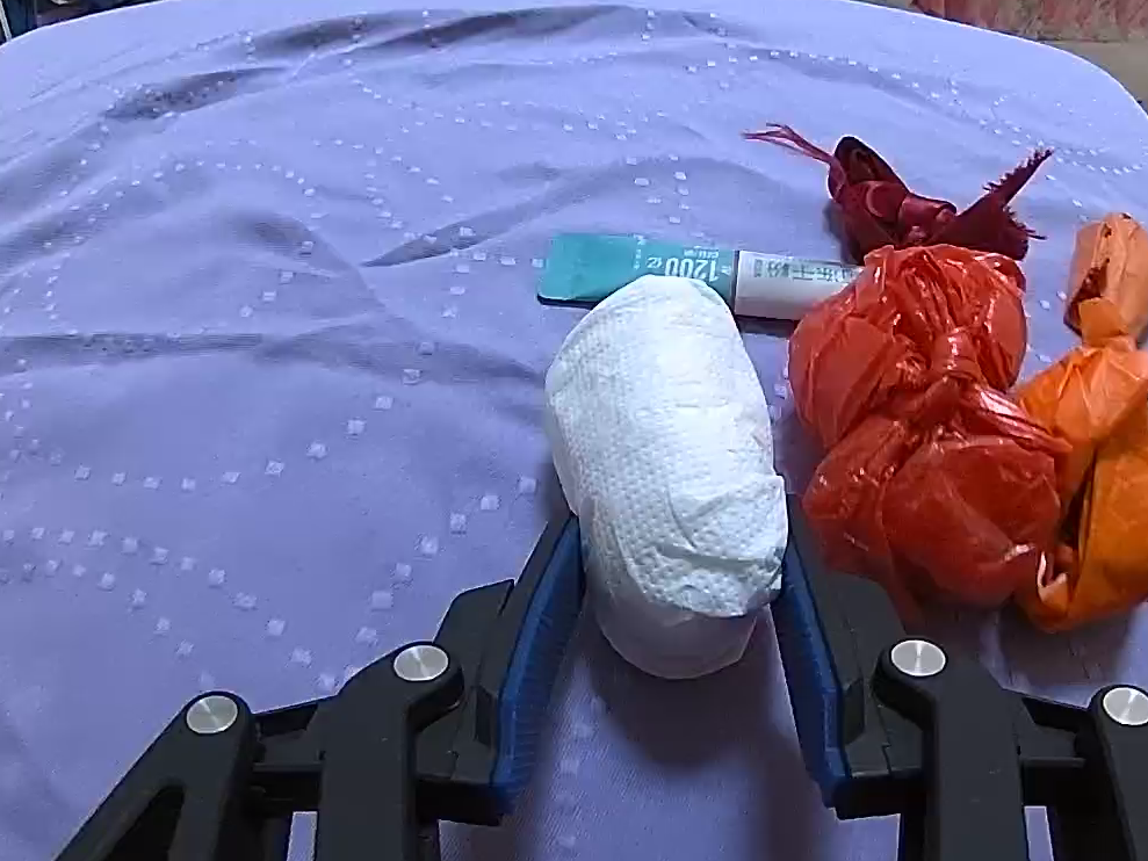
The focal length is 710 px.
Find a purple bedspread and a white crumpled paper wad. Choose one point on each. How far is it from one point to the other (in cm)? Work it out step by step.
Purple bedspread: pixel (143, 327), depth ~ 15.5 cm
White crumpled paper wad: pixel (665, 472), depth ~ 10.5 cm
Gap across the image ~ 14.4 cm
Depth gap = 15.5 - 10.5 = 5.0 cm
Distance = sqrt(gap across the image**2 + depth gap**2) = sqrt(14.4**2 + 5.0**2) = 15.2 cm
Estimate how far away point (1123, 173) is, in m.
0.252
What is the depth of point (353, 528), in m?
0.130
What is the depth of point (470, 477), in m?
0.141
